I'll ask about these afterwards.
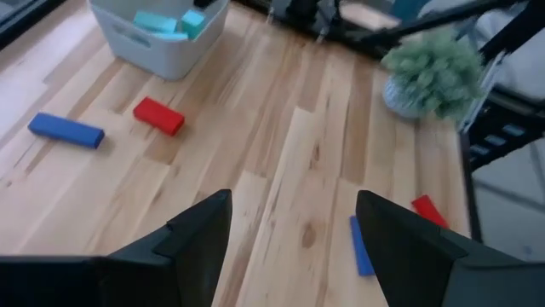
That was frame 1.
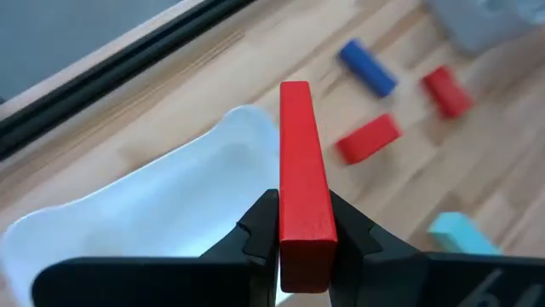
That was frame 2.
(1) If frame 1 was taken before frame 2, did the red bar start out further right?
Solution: no
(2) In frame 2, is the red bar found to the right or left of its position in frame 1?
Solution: right
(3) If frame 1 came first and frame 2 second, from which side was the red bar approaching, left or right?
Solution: left
